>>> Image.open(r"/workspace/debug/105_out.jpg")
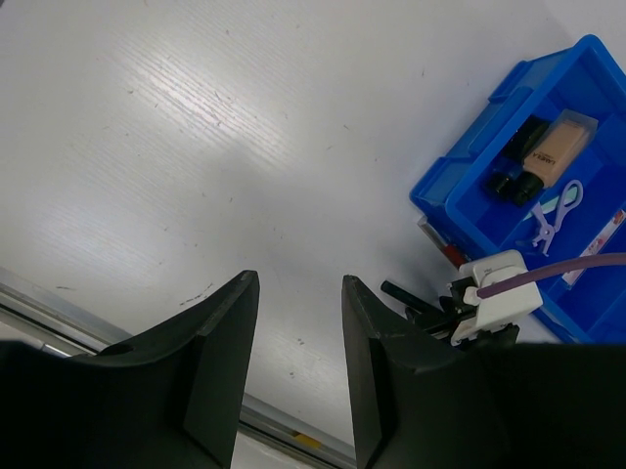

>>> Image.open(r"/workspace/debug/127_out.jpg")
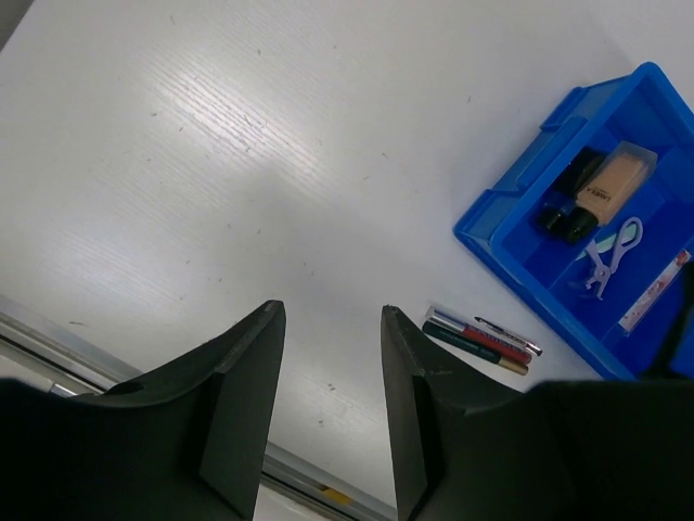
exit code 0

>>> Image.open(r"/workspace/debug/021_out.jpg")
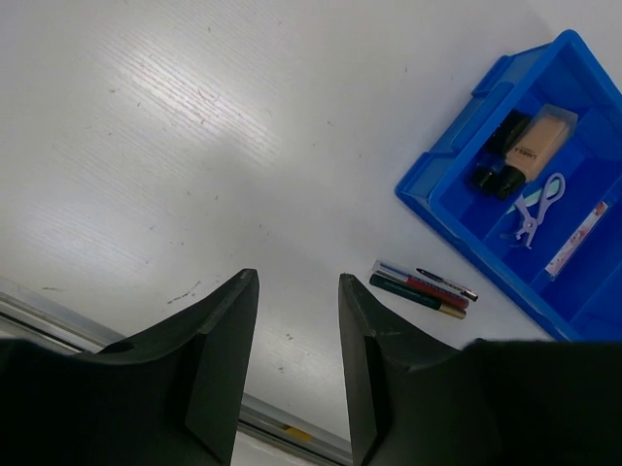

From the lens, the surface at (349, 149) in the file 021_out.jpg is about 39.3 cm away.
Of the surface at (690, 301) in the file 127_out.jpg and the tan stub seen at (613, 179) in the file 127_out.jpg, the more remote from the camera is the surface at (690, 301) in the file 127_out.jpg.
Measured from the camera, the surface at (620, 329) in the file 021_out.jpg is 46.6 cm away.
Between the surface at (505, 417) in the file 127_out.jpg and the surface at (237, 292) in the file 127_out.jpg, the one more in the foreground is the surface at (505, 417) in the file 127_out.jpg.
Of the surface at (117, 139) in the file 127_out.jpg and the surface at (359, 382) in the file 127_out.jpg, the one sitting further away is the surface at (359, 382) in the file 127_out.jpg.
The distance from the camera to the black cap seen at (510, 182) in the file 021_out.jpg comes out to 36.6 cm.
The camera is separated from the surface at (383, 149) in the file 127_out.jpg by 39.2 cm.
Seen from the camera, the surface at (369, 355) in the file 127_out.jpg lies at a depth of 43.5 cm.
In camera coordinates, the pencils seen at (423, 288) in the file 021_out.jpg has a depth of 44.0 cm.
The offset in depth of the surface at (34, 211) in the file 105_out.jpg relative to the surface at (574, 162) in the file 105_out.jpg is -9.2 cm.
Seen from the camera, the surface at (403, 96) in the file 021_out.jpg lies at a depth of 39.2 cm.
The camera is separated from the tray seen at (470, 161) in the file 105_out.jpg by 34.7 cm.
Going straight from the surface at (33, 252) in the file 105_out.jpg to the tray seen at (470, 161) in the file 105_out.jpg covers 41.2 cm.
